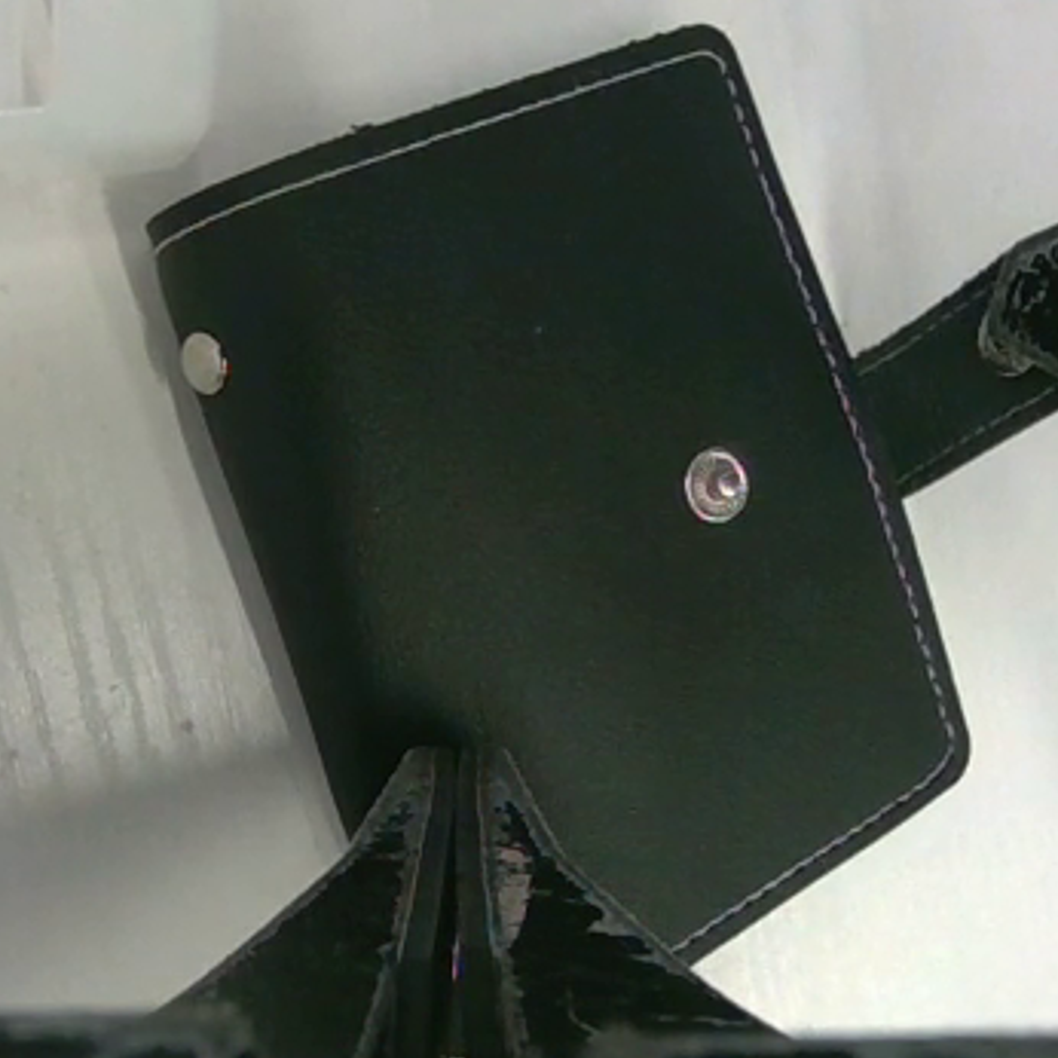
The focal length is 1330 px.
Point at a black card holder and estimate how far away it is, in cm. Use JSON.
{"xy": [564, 454], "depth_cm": 15.6}
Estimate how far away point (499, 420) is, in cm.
15.3
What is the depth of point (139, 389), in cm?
14.6
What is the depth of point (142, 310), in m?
0.15
